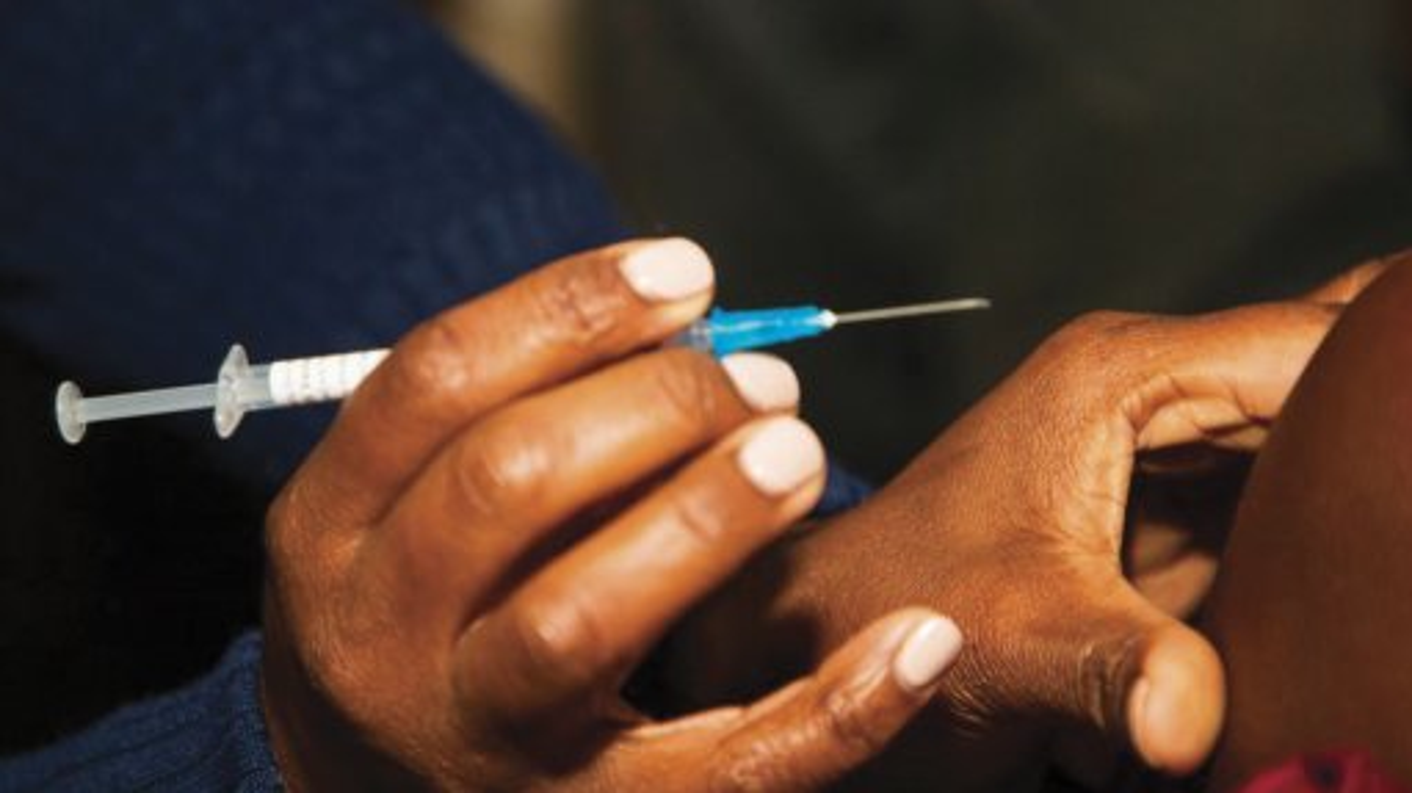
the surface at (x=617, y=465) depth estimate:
11.0 inches
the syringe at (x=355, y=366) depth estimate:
12.4 inches
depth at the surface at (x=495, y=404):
11.2 inches
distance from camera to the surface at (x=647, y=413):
11.0 inches
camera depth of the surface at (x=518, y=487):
10.9 inches
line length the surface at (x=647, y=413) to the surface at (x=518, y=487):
0.7 inches
